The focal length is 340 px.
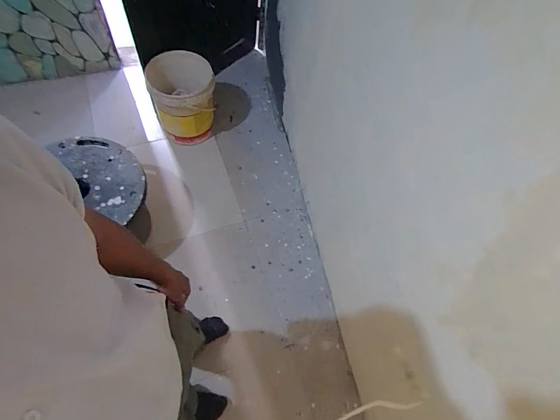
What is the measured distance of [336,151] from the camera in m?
1.951

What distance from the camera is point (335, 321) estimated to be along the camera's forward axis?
4.806 ft

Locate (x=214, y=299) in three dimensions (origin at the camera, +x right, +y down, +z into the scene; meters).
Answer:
(-0.285, 0.389, 1.488)

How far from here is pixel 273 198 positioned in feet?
5.754

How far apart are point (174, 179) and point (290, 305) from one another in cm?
85.0

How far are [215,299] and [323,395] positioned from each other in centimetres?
57.8

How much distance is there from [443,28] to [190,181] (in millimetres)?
1341

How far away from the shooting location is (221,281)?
1525 millimetres

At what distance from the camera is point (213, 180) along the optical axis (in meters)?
1.714

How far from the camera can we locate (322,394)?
1331 mm

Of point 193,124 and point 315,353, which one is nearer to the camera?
point 315,353

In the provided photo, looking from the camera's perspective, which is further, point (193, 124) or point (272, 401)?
point (193, 124)

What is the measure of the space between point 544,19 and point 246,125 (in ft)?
4.597

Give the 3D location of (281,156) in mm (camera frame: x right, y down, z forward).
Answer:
(8, -297, 1895)

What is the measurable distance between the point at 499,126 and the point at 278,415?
62.46 inches

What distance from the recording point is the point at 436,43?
1566mm

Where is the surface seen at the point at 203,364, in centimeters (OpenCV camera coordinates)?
(-31.2, 62.8, 139.7)

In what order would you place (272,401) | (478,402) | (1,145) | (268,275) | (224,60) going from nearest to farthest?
1. (478,402)
2. (272,401)
3. (268,275)
4. (1,145)
5. (224,60)

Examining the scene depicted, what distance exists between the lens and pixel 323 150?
193.7 cm

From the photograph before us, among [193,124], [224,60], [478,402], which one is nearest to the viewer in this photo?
[478,402]

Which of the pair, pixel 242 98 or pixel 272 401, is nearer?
pixel 272 401

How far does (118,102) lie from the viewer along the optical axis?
2.006 m

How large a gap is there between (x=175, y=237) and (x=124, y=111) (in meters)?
0.938
